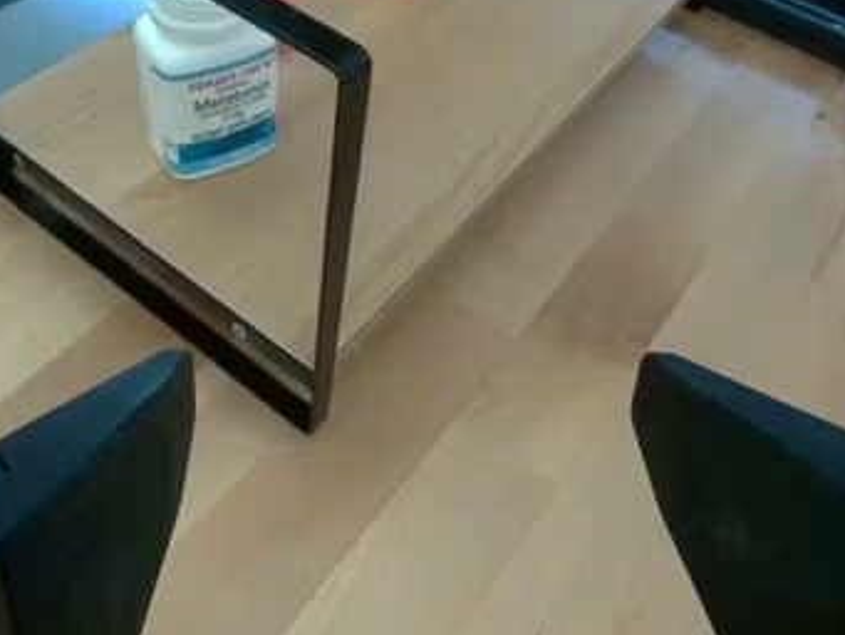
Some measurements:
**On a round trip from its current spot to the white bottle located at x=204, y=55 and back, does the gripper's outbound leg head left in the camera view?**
yes

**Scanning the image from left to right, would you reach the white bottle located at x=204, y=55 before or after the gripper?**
before

